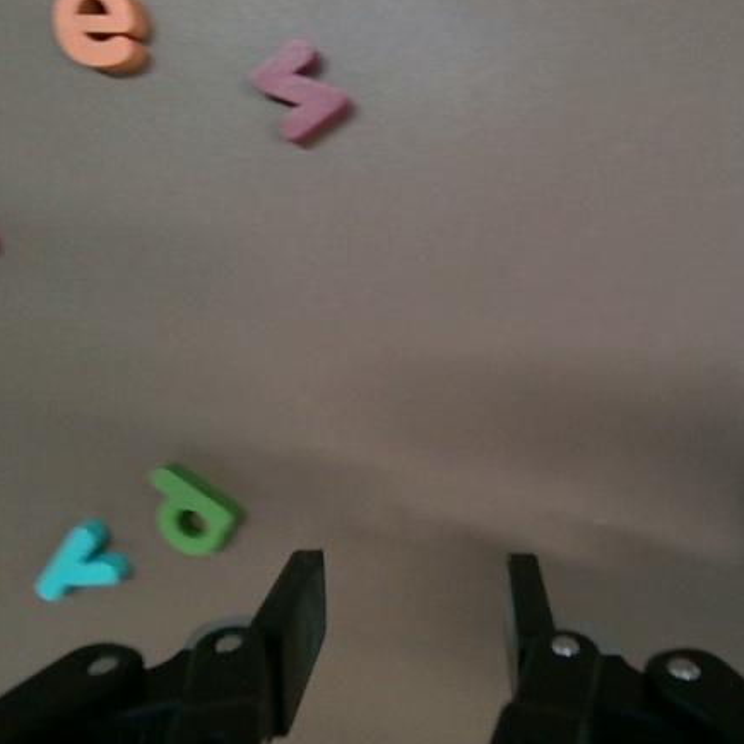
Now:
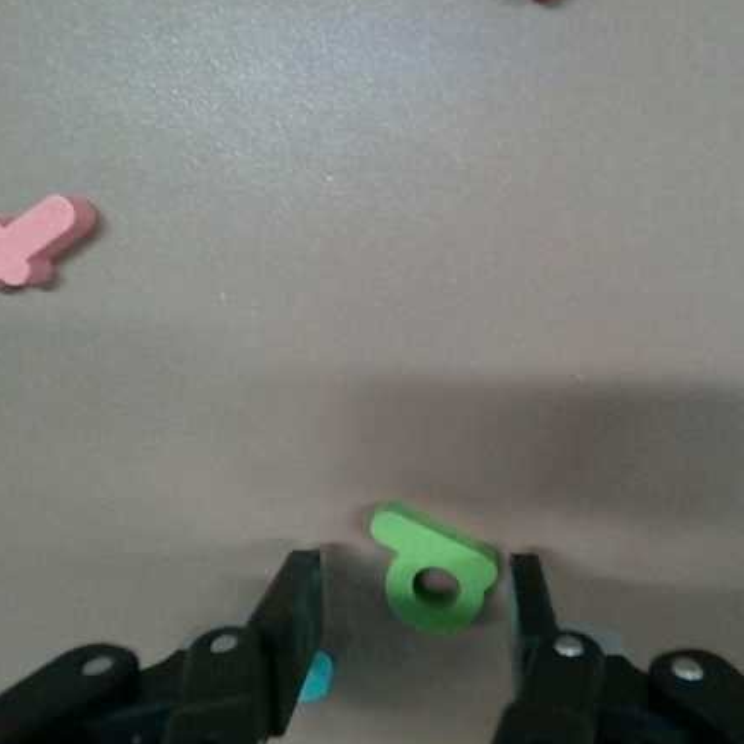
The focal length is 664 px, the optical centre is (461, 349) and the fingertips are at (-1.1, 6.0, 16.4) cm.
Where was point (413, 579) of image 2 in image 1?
[178, 519]
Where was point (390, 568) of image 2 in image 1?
[162, 509]
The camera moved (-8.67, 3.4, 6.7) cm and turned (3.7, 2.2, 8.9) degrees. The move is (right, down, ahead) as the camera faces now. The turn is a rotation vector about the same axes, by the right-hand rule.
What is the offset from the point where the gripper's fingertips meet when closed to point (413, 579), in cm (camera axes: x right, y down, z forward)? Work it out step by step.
Match in image 1: (178, 519)
Lens distortion: small
Without the rotation = (178, 519) rotated by (-3.7, -2.2, -8.9) degrees = (176, 614)
Parallax in x = 176 - 413 = -237 px
Pixels from centre = 176 - 461 = -285 px
Depth = (focal length × move right - pixels from centre × move ahead) / parallax = (664 × (-8.67) - (-285) × 6.7) / (-237) = (-5756.88 - (-1909.5)) / (-237) = -3847.38 / (-237) = 16.2 cm
Right of the camera = (x - centre x) × depth / focal length = (413 - 461) × 16.2 / 664 = -1.2 cm
Down from the camera = (y - centre y) × depth / focal length = (579 - 349) × 16.2 / 664 = 5.6 cm
From the fingertips = (right, down, depth) - fingertips = (-1.2, 5.6, 16.2) - (-1.1, 6.0, 16.4) = (-0.1, -0.4, -0.2) cm
Is that point where the fingertips would close? yes
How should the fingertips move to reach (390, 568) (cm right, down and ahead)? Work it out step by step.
Match in image 1: (162, 509)
Lens distortion: small
Without the rotation = (162, 509) rotated by (-3.7, -2.2, -8.9) degrees = (157, 607)
Parallax in x = 157 - 390 = -233 px
Pixels from centre = 157 - 461 = -304 px
Depth = (focal length × move right - pixels from centre × move ahead) / parallax = (664 × (-8.67) - (-304) × 6.7) / (-233) = (-5756.88 - (-2036.8)) / (-233) = -3720.08 / (-233) = 16.0 cm
Right of the camera = (x - centre x) × depth / focal length = (390 - 461) × 16.0 / 664 = -1.7 cm
Down from the camera = (y - centre y) × depth / focal length = (568 - 349) × 16.0 / 664 = 5.3 cm
From the fingertips = (right, down, depth) - fingertips = (-1.7, 5.3, 16.0) - (-1.1, 6.0, 16.4) = (-0.6, -0.7, -0.4) cm
Is that point where the fingertips would close? yes
